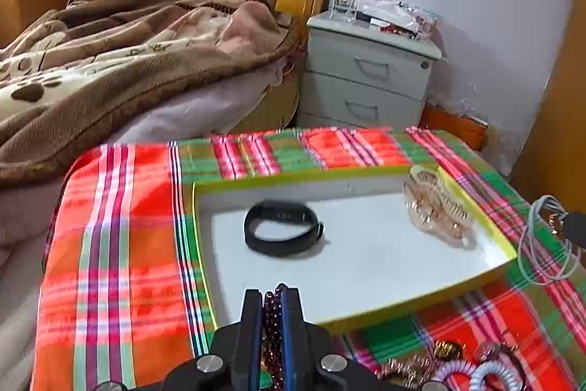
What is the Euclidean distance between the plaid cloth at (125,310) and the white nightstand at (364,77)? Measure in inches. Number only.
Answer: 35.7
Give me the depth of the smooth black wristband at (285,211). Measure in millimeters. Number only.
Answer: 290
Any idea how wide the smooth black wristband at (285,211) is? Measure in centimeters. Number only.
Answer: 6.9
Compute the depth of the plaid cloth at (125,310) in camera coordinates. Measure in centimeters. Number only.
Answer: 21.4
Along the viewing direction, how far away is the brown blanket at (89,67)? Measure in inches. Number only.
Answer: 26.9
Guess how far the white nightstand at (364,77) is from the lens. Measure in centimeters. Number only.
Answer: 88.5
